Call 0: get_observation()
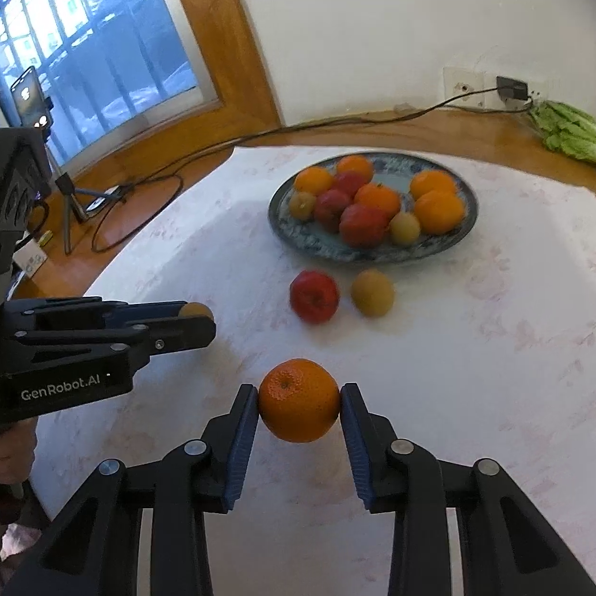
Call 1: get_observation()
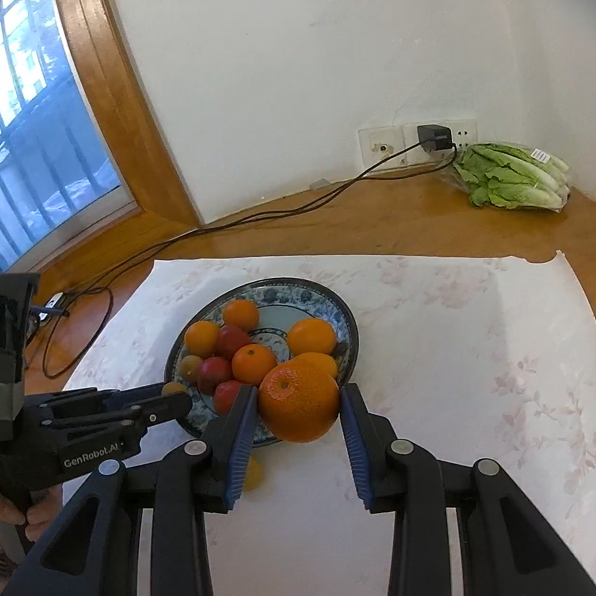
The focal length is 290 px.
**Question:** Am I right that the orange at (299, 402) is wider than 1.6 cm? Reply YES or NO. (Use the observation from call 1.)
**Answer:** YES.

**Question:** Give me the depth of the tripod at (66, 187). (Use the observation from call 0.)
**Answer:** I'd estimate 38.7 cm.

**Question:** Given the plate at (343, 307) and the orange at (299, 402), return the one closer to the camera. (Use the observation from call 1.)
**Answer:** The orange.

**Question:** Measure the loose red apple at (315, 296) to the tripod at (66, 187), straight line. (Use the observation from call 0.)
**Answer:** Roughly 55.5 cm.

